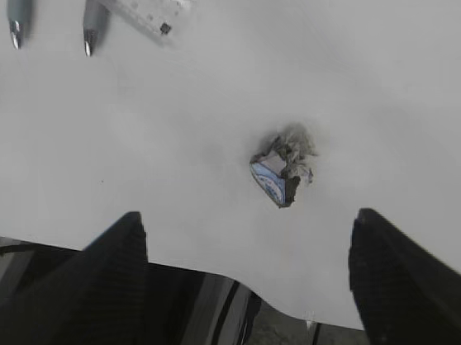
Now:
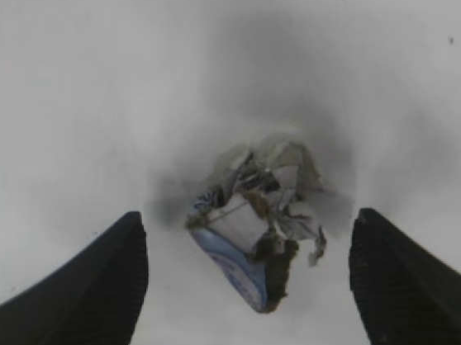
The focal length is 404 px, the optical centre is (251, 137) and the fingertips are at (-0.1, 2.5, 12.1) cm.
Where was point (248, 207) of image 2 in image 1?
[277, 156]
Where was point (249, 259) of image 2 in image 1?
[278, 177]
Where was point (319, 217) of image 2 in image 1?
[310, 164]
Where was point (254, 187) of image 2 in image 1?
[280, 149]
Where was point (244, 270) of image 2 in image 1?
[275, 183]
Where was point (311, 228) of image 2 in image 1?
[306, 169]
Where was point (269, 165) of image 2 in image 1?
[287, 140]
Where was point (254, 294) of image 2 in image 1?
[280, 195]
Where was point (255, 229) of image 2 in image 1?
[280, 163]
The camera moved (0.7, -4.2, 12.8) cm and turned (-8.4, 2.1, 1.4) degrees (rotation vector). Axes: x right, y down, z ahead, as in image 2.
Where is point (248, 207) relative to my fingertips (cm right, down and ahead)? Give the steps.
Match in image 1: (277, 156)
Lens distortion: small
With the camera's turn undone = (277, 156) rotated by (8.4, -2.1, -1.4) degrees = (262, 96)
Shift in y = 96 - 207 = -111 px
Pixels from centre = 96 - 137 = -41 px
Depth = (focal length * move down - pixels from centre * move ahead) / shift = (404 * (-4.2) - (-41) * 12.8) / (-111) = (-1696.8 - (-524.8)) / (-111) = -1172 / (-111) = 10.6 cm
Right of the camera = (x - centre x) * depth / focal length = (248 - 251) * 10.6 / 404 = -0.1 cm
Down from the camera = (y - centre y) * depth / focal length = (207 - 137) * 10.6 / 404 = 1.8 cm
From the fingertips = (right, down, depth) - fingertips = (-0.1, 1.8, 10.6) - (-0.1, 2.5, 12.1) = (0.0, -0.7, -1.5) cm
Would the fingertips close on that exact spot? maybe
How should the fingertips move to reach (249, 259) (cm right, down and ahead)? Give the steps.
Match in image 1: (278, 177)
Lens distortion: small
With the camera's turn undone = (278, 177) rotated by (8.4, -2.1, -1.4) degrees = (263, 117)
Shift in y = 117 - 259 = -142 px
Pixels from centre = 117 - 137 = -20 px
Depth = (focal length * move down - pixels from centre * move ahead) / shift = (404 * (-4.2) - (-20) * 12.8) / (-142) = (-1696.8 - (-256)) / (-142) = -1440.8 / (-142) = 10.1 cm
Right of the camera = (x - centre x) * depth / focal length = (249 - 251) * 10.1 / 404 = 0.0 cm
Down from the camera = (y - centre y) * depth / focal length = (259 - 137) * 10.1 / 404 = 3.1 cm
From the fingertips = (right, down, depth) - fingertips = (0.0, 3.1, 10.1) - (-0.1, 2.5, 12.1) = (0.1, 0.6, -2.0) cm
Would the fingertips close on that exact spot? yes
